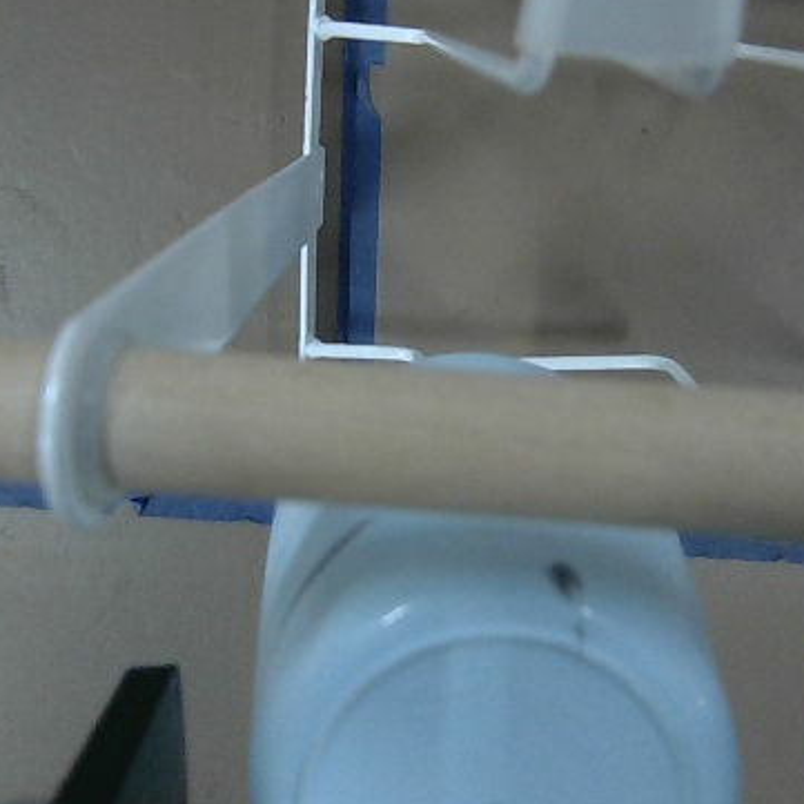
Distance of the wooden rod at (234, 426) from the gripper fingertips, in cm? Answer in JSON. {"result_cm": 8.9}
